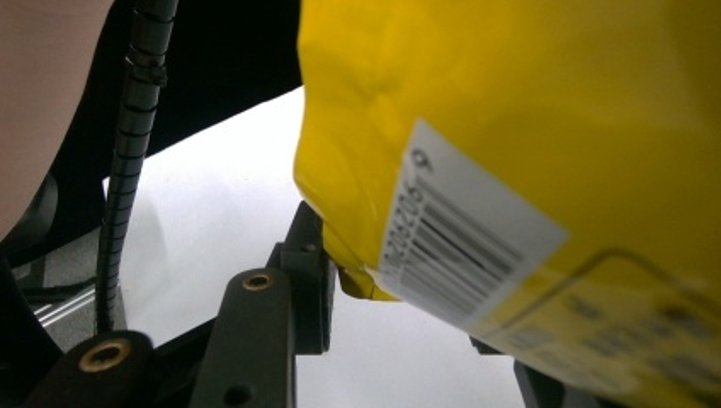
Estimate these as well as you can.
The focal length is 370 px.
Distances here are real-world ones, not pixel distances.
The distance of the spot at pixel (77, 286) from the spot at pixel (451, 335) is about 1.336 meters.
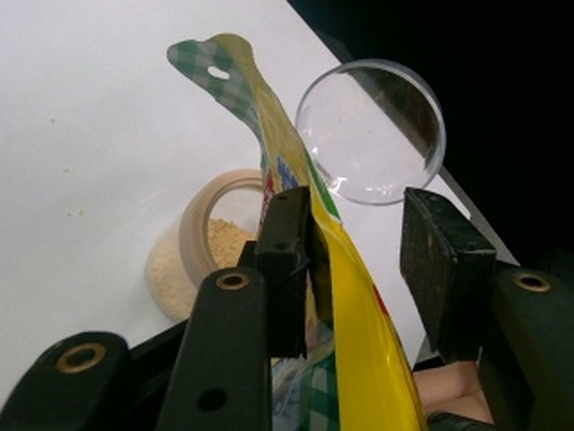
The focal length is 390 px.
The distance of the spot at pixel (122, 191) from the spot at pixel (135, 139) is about 0.043 meters.
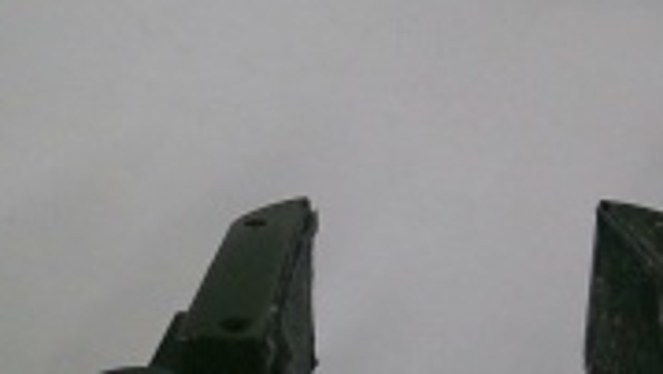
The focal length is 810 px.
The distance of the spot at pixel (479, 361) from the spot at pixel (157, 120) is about 0.087 meters.
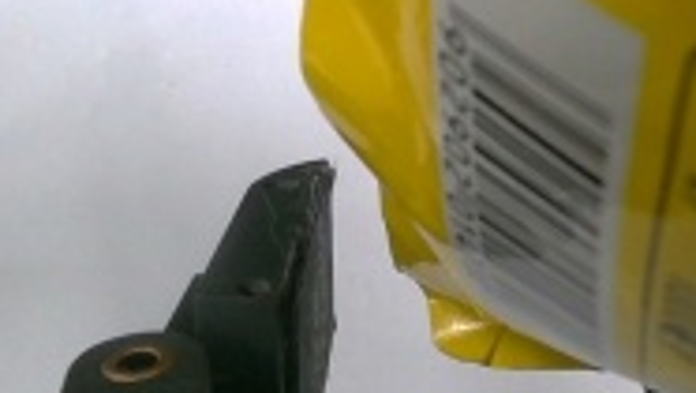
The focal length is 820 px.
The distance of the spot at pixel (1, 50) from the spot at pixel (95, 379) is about 0.260 meters.
